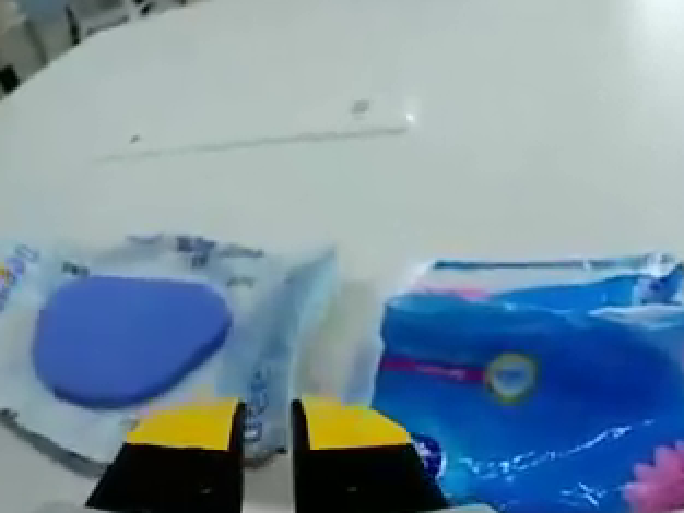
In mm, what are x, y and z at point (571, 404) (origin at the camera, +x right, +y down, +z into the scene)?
(78, 51, 136)

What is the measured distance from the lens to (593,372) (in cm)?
13.4

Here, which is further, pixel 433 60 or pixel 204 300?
pixel 433 60

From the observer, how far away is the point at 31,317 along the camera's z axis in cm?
21.4

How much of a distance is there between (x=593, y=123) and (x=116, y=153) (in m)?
0.372

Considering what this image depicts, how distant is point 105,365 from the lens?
177 millimetres

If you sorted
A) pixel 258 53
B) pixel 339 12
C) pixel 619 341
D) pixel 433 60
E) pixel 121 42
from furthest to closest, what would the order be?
pixel 121 42
pixel 339 12
pixel 258 53
pixel 433 60
pixel 619 341

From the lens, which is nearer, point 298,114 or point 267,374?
point 267,374

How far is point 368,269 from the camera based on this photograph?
0.215 metres

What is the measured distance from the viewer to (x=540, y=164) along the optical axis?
243mm

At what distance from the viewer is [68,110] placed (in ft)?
1.620

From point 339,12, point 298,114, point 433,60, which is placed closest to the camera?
point 298,114

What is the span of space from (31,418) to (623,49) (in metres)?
0.489

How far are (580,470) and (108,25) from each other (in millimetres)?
3120

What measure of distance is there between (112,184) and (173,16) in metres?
0.636

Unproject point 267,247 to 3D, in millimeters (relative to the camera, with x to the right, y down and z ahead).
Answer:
(-38, -4, 238)

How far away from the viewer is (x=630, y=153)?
0.232 metres

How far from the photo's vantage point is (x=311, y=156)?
0.960 feet

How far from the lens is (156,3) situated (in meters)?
2.547

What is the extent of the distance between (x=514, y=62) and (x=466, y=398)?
0.972 ft

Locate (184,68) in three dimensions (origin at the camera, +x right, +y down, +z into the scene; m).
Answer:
(-0.182, -0.222, 0.492)

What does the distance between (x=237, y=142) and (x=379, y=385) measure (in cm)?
23.2

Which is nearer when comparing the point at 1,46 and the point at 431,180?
the point at 431,180
